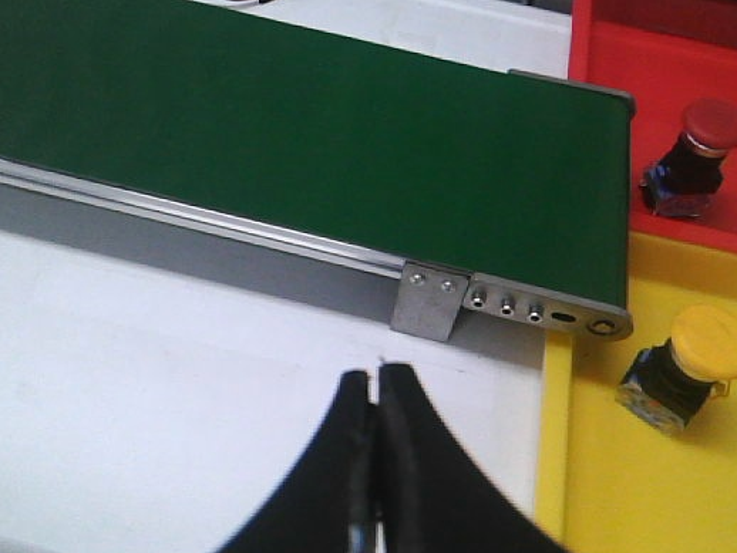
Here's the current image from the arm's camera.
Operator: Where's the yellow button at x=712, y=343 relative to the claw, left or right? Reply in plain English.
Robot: To reach the yellow button at x=712, y=343, the hand has to go right.
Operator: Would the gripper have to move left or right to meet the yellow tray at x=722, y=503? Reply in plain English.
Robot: To center on the yellow tray at x=722, y=503, the arm must translate right.
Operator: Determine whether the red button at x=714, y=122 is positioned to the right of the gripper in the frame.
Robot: Yes
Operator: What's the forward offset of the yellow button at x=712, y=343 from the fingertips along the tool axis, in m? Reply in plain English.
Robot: Measured along the approach axis, the fingertips are short of the yellow button at x=712, y=343 by 0.183 metres.
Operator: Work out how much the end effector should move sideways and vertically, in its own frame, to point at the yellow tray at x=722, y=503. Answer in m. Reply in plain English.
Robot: Aligning the claw with the yellow tray at x=722, y=503 in the tool frame takes 0.171 metres to the right and 0.181 metres down.
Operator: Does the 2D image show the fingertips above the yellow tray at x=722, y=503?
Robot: Yes.
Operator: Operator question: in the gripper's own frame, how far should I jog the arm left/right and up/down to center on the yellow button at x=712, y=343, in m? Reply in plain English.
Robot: The sideways and vertical offset from the gripper's axis to the yellow button at x=712, y=343 is 0.149 metres to the right and 0.088 metres down.
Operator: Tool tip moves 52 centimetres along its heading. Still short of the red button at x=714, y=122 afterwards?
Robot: No
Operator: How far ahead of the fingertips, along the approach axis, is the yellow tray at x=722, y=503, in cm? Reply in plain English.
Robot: Only counting the approach direction, the yellow tray at x=722, y=503 is forward of the fingertip plane by 18.6 centimetres.
